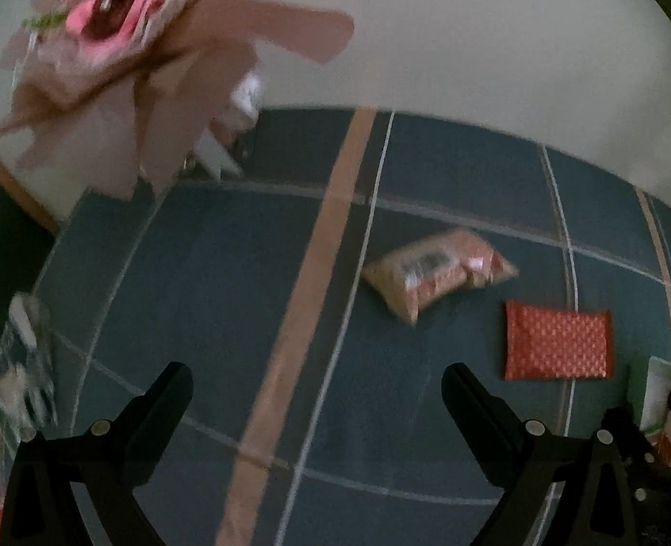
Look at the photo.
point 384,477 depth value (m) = 0.152
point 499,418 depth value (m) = 0.069
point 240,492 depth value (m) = 0.150
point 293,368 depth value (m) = 0.191
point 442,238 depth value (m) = 0.191
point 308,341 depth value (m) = 0.200
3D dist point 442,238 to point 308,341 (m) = 0.116
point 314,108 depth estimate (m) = 0.335
